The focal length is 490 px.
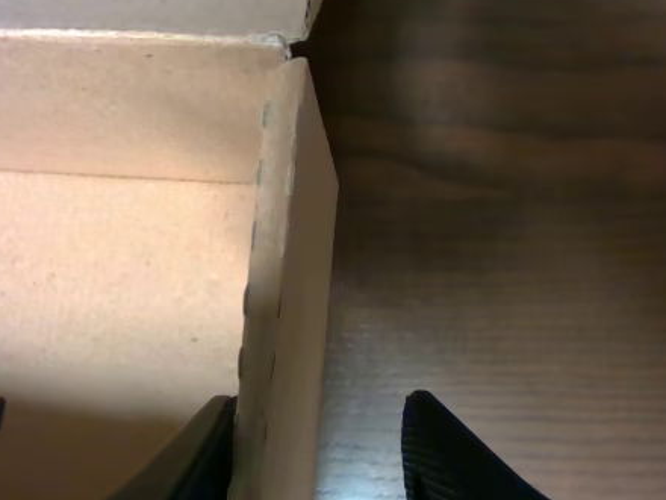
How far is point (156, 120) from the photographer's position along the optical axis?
0.125m

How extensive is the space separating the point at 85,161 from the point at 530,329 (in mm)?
164

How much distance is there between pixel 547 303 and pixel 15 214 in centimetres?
20.0

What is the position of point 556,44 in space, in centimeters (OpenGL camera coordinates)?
(8.2, 7.5, -18.1)

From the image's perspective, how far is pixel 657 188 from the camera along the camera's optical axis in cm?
17.3

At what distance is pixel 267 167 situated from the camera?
8.4 centimetres

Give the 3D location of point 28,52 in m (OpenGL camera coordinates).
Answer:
(-0.061, 0.039, -0.095)

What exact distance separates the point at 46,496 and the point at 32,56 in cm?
15.7

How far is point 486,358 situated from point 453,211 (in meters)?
0.053

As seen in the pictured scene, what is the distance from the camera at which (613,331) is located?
0.169m

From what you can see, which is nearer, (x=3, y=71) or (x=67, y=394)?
(x=3, y=71)

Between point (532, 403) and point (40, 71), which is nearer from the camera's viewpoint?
point (40, 71)

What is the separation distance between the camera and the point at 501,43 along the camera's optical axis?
18.2cm

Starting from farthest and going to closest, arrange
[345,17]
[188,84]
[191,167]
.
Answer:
[345,17], [191,167], [188,84]

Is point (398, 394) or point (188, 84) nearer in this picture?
point (188, 84)

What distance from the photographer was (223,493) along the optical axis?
3.13 inches

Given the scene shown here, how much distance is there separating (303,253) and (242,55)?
0.041 meters

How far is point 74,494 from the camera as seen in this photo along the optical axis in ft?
0.571

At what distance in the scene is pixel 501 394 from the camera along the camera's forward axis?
0.557ft

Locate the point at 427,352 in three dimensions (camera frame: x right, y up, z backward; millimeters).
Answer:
(33, -36, -173)

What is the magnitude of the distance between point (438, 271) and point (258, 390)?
0.354 feet

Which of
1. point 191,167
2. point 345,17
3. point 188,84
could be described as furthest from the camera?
point 345,17

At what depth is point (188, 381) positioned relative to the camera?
0.571 feet
